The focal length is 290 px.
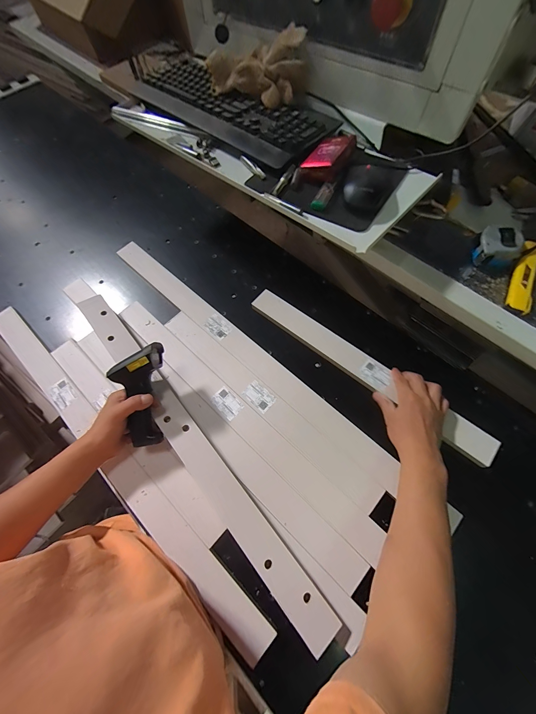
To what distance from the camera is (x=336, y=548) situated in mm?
444

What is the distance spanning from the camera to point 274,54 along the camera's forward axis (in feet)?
1.57

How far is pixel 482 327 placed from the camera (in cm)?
45.3

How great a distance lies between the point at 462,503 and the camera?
1.573 ft

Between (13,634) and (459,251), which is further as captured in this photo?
(459,251)

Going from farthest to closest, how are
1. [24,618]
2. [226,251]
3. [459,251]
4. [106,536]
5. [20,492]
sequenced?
[226,251] → [459,251] → [106,536] → [20,492] → [24,618]

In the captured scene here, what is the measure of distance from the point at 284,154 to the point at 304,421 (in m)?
0.45

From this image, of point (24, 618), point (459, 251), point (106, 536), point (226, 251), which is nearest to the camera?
point (24, 618)

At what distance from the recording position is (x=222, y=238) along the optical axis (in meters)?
0.73

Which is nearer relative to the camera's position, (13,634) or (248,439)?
(13,634)

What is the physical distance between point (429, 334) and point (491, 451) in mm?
277

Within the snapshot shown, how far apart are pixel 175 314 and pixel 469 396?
61.5 cm

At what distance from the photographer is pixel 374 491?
0.47 meters

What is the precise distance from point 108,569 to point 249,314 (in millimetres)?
486

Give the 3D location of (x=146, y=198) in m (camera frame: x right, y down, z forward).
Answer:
(-0.392, -0.511, 0.926)

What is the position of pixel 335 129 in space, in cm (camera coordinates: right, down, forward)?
(11.5, -38.9, 49.2)

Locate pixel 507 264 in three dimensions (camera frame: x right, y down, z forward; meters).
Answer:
(0.398, -0.153, 0.478)

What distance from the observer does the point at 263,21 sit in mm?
494

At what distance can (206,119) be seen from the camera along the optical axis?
52.5cm

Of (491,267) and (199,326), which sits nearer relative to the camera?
(491,267)

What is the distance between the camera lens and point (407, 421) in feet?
1.51

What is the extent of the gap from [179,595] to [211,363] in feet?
1.20

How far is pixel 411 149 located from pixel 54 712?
753 millimetres
